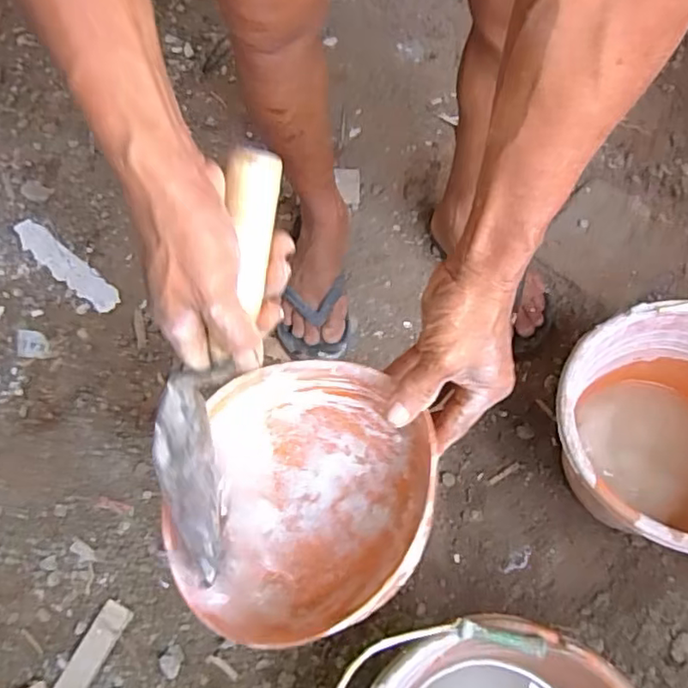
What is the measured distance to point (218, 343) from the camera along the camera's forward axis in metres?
0.382

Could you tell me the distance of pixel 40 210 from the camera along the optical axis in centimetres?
101.2

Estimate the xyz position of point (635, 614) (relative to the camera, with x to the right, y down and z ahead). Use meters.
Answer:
(0.352, 0.327, 0.726)

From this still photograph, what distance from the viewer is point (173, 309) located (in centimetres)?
34.8

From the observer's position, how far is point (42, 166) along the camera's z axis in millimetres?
1050

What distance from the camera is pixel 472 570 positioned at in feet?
2.489

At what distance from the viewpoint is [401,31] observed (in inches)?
46.02

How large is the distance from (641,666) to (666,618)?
63mm

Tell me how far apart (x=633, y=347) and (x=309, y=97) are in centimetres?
48.1

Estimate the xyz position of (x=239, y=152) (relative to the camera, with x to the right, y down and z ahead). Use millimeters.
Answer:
(-62, -114, 356)

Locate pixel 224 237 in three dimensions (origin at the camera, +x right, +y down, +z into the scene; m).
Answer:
(-0.068, -0.060, 0.339)

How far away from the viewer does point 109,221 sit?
3.316 feet

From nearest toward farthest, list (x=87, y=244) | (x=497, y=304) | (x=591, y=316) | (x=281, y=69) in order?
(x=497, y=304)
(x=281, y=69)
(x=591, y=316)
(x=87, y=244)

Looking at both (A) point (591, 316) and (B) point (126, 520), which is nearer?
(B) point (126, 520)

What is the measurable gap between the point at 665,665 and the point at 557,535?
17.8 centimetres

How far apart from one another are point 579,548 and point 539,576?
63 mm

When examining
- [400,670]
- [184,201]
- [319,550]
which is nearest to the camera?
[184,201]

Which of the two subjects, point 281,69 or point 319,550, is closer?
point 319,550

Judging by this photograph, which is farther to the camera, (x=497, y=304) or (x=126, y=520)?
(x=126, y=520)

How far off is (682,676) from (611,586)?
115 millimetres

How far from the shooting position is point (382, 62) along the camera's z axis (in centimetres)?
115.3

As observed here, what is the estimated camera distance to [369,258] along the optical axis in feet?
3.102

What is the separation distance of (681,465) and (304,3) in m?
0.698
